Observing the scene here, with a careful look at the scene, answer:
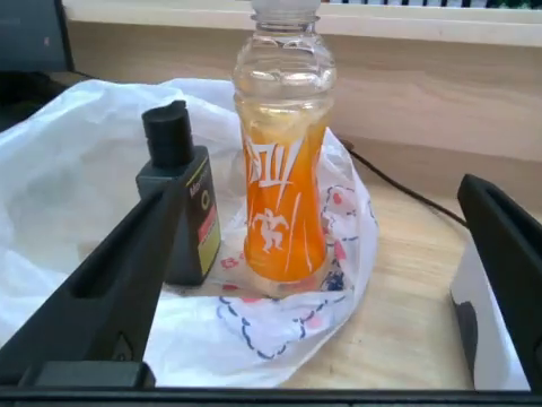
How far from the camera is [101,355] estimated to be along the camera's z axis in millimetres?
71

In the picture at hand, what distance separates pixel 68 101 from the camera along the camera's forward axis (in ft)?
0.90

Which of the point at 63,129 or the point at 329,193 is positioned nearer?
the point at 63,129

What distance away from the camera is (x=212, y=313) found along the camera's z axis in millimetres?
239

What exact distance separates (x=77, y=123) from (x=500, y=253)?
286 millimetres

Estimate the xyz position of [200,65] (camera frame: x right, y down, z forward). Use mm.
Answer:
(-103, -204, 554)

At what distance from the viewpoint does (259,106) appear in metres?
0.20

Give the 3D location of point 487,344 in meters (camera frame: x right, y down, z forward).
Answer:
(0.127, 0.083, 0.209)

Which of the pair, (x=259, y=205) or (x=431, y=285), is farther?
(x=431, y=285)

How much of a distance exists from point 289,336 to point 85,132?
0.22m

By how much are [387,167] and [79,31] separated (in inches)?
20.03

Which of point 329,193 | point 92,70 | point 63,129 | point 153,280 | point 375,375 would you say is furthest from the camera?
point 92,70

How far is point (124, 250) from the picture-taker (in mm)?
93

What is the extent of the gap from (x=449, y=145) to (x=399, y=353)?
34.3 centimetres

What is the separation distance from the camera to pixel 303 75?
0.20 m

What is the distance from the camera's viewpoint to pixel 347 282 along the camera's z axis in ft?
0.84

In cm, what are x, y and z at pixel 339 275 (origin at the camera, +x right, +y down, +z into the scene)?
(5.2, 5.4, 27.6)

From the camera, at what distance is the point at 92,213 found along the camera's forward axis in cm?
32.7

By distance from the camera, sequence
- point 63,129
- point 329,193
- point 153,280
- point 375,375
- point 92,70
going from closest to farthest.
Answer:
point 153,280 → point 375,375 → point 63,129 → point 329,193 → point 92,70

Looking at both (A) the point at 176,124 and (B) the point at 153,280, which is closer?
(B) the point at 153,280

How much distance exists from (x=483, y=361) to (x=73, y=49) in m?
0.68

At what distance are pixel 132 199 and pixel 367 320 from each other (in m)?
0.23

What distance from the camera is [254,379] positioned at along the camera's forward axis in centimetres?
21.5
